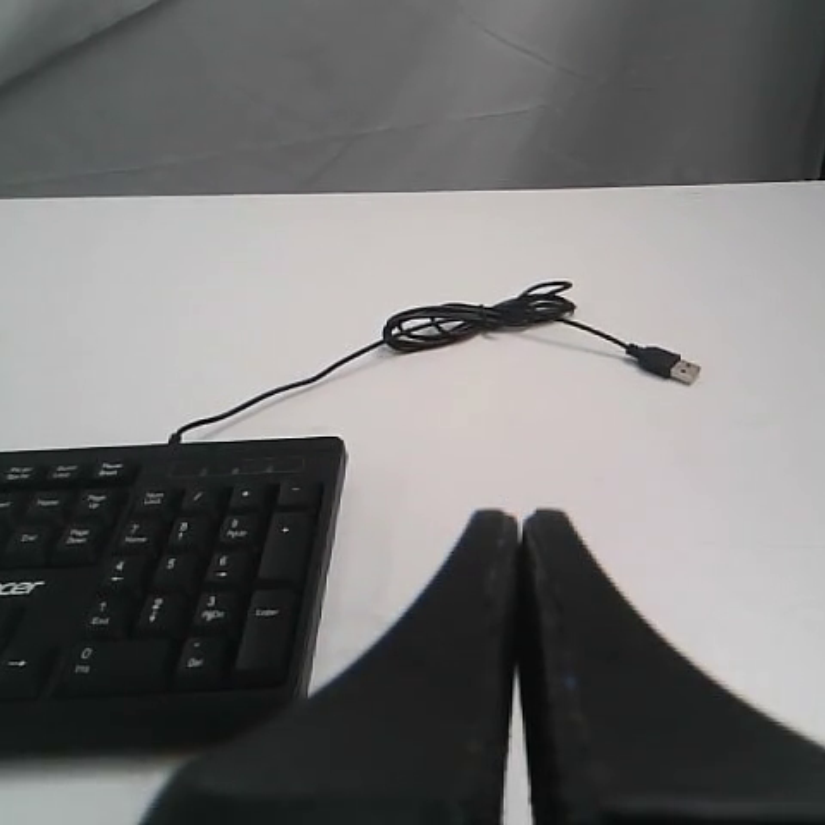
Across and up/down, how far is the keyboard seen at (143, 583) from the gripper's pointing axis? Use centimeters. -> left by 13.4 cm, down by 10.8 cm
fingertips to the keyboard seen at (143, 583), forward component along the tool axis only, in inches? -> 6.7 in
